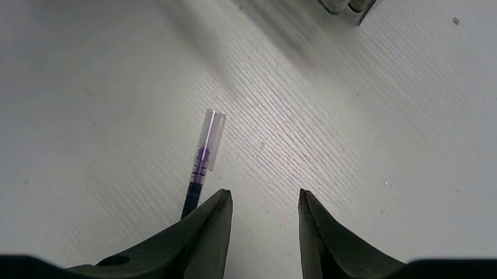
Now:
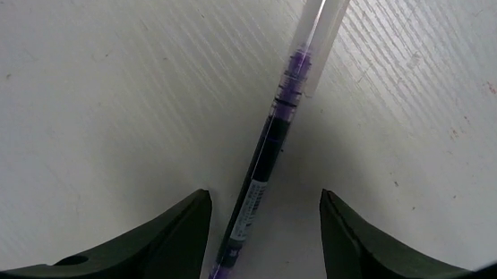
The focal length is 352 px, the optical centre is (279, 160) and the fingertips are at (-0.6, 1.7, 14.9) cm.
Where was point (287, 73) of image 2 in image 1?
[197, 158]
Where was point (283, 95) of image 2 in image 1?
[197, 169]
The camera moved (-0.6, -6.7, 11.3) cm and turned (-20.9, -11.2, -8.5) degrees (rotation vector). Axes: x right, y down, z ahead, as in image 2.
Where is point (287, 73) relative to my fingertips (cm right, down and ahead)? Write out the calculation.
Same point in image 1: (197, 158)
Lens distortion: small
With the camera's turn undone = (197, 158) rotated by (20.9, 11.2, 8.5) degrees = (275, 17)
Parallax in y = 17 - 73 = -56 px
Pixels from centre = 17 - 160 = -143 px
Depth = (focal length * move down - pixels from centre * move ahead) / parallax = (352 * (-6.7) - (-143) * 11.3) / (-56) = (-2358.4 - (-1615.9)) / (-56) = -742.5 / (-56) = 13.3 cm
Right of the camera = (x - centre x) * depth / focal length = (287 - 279) * 13.3 / 352 = 0.3 cm
Down from the camera = (y - centre y) * depth / focal length = (73 - 160) * 13.3 / 352 = -3.3 cm
From the fingertips = (right, down, depth) - fingertips = (0.3, -3.3, 13.3) - (-0.6, 1.7, 14.9) = (0.9, -5.0, -1.6) cm
Between the fingers? no
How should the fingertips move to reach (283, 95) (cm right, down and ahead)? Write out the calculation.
Same point in image 1: (197, 169)
Lens distortion: small
With the camera's turn undone = (197, 169) rotated by (20.9, 11.2, 8.5) degrees = (274, 30)
Parallax in y = 30 - 95 = -65 px
Pixels from centre = 30 - 160 = -130 px
Depth = (focal length * move down - pixels from centre * move ahead) / parallax = (352 * (-6.7) - (-130) * 11.3) / (-65) = (-2358.4 - (-1469)) / (-65) = -889.4 / (-65) = 13.7 cm
Right of the camera = (x - centre x) * depth / focal length = (283 - 279) * 13.7 / 352 = 0.2 cm
Down from the camera = (y - centre y) * depth / focal length = (95 - 160) * 13.7 / 352 = -2.5 cm
From the fingertips = (right, down, depth) - fingertips = (0.2, -2.5, 13.7) - (-0.6, 1.7, 14.9) = (0.8, -4.2, -1.2) cm
Between the fingers? no
